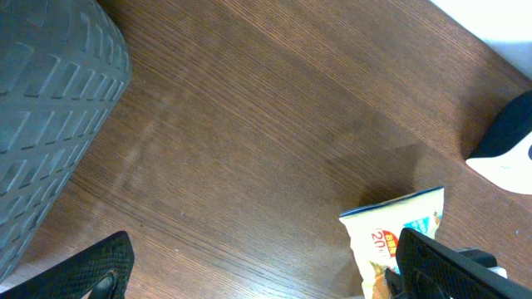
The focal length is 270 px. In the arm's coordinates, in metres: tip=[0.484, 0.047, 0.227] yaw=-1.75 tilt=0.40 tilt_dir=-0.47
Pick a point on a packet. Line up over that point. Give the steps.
Packet: at (374, 223)
Where the gripper would land: (242, 162)
Offset right in the image ≈ 0.152 m
Offset up in the image ≈ -0.067 m
Image right, in the arm's axes = (cos(yaw), sin(yaw)) = (cos(-1.75), sin(-1.75)) = (-0.178, -0.984)
Image up, in the arm's axes = (-sin(yaw), cos(yaw)) = (0.984, -0.178)
Move = offset right * image right + offset up * image up = 0.152 * (-0.178, -0.984) + (-0.067) * (0.984, -0.178) = (-0.093, -0.138) m
New position = tip + move = (0.484, 0.047) + (-0.093, -0.138) = (0.391, -0.091) m
Length of the move = sqrt((-0.093)^2 + (-0.138)^2) = 0.166 m
Lined up before the move (within 0.02 m)? 0.166 >= 0.02, so no
